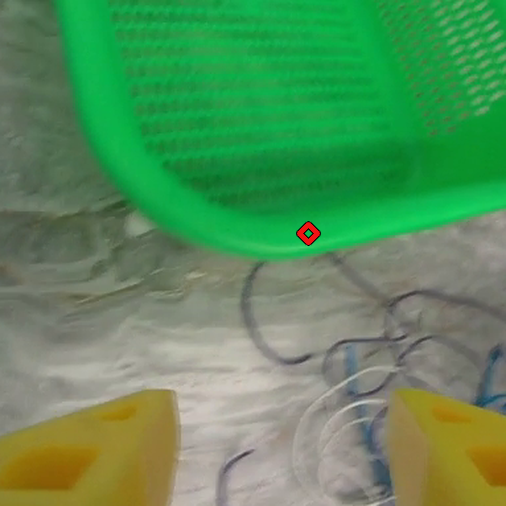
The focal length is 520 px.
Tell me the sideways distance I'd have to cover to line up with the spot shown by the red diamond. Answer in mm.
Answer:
10 millimeters to the right
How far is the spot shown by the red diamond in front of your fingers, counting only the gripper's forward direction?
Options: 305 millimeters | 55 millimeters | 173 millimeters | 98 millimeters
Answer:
98 millimeters
